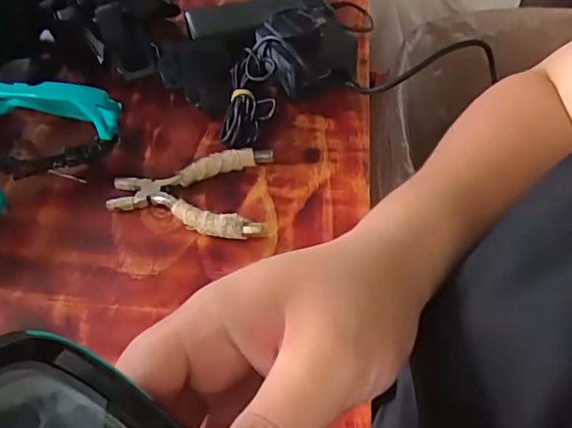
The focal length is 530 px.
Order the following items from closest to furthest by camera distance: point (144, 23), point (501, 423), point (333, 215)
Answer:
point (501, 423), point (333, 215), point (144, 23)

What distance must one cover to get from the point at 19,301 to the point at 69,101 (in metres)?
0.16

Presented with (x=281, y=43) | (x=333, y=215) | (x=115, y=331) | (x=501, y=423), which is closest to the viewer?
(x=501, y=423)

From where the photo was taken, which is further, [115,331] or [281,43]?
[281,43]

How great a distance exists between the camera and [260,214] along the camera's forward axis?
0.40 m

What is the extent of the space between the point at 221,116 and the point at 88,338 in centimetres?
24.0

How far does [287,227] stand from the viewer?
1.285 feet

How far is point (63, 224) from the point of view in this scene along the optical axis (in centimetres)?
41.2

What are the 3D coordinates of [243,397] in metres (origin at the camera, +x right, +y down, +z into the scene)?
(-0.016, 0.068, 0.194)

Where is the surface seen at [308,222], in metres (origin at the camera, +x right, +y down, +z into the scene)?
(0.017, 0.006, 0.400)

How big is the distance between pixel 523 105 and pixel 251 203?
0.661ft

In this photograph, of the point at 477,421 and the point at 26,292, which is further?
the point at 26,292

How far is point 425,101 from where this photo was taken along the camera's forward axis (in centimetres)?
89.7

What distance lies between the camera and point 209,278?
1.207 feet

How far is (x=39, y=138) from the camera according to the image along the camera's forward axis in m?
0.50

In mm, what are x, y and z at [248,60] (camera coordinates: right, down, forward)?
(-35, -143, 489)

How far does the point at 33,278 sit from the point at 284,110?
0.26m

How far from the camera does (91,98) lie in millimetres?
423

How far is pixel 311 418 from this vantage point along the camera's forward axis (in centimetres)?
15.2

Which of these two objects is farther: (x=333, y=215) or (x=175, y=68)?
(x=175, y=68)

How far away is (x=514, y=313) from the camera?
0.16 m

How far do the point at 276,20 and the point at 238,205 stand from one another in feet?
0.61

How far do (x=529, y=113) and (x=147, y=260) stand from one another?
265 millimetres
